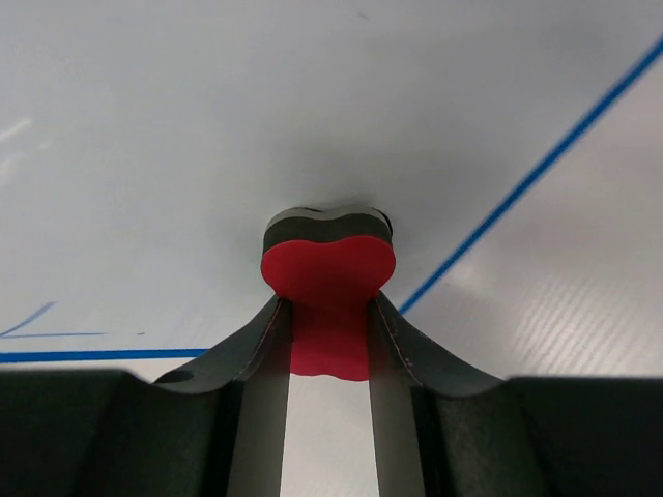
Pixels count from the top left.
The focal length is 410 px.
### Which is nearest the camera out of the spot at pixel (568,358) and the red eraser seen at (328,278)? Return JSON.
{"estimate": "red eraser seen at (328,278)"}

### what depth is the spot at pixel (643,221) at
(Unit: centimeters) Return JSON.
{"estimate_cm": 17.2}

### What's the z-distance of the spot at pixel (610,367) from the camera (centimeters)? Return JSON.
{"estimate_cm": 17.3}

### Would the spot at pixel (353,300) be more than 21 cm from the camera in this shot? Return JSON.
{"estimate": false}

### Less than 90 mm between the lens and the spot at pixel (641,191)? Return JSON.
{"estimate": false}

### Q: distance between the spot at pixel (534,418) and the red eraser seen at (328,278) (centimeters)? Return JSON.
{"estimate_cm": 10.0}

